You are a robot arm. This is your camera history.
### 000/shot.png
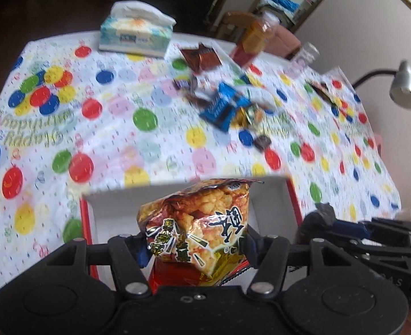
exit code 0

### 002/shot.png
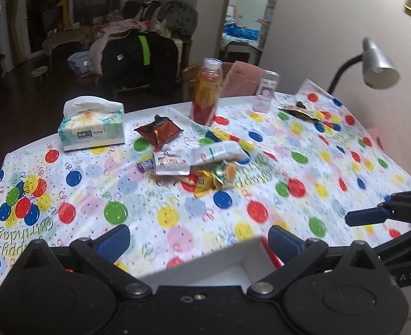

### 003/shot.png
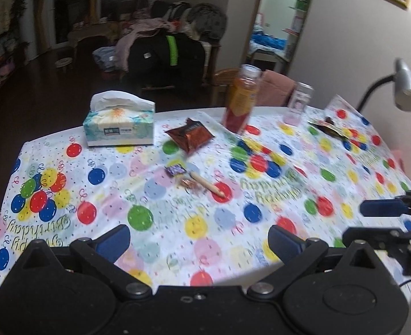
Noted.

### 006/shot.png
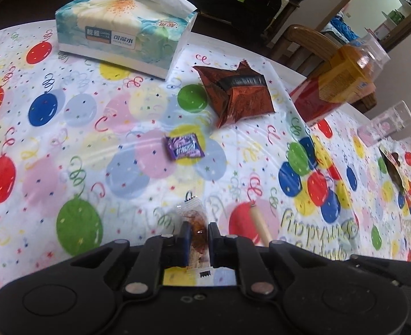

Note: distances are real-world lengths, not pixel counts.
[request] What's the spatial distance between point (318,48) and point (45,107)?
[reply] 0.742 metres
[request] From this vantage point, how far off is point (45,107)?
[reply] 0.180 metres
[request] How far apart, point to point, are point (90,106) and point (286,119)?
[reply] 0.264 metres
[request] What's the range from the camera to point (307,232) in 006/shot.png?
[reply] 0.243 metres
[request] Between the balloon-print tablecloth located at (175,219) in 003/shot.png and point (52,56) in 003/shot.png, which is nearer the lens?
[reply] the balloon-print tablecloth located at (175,219) in 003/shot.png
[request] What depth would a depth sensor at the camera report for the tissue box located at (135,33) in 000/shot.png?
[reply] 0.372 metres
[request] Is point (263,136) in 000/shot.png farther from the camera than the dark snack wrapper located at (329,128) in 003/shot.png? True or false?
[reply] false
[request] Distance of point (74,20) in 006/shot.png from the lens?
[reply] 0.160 metres
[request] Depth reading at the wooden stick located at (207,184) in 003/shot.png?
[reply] 0.424 metres
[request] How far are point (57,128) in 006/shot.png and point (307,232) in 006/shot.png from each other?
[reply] 0.317 metres
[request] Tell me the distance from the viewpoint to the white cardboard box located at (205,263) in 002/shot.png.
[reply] 0.253 metres
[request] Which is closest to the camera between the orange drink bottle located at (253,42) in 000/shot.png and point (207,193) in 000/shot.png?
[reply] point (207,193) in 000/shot.png
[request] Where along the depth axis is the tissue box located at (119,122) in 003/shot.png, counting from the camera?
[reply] 0.417 metres
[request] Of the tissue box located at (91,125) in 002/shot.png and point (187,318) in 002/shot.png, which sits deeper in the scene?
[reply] the tissue box located at (91,125) in 002/shot.png
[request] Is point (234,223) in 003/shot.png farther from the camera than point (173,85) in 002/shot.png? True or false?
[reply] false
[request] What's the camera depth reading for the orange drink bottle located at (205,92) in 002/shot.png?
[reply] 0.502 metres
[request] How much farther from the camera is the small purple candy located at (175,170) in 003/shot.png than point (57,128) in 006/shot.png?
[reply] 0.254 metres
